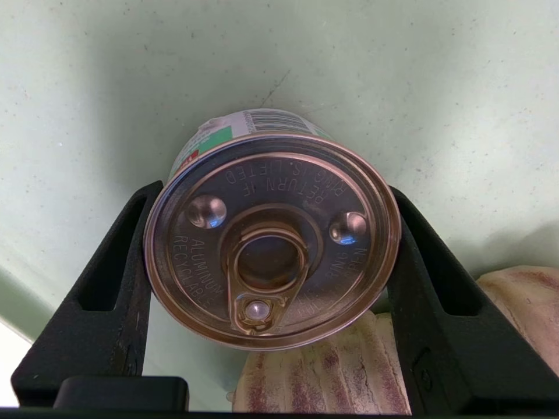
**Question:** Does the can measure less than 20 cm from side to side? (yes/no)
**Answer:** yes

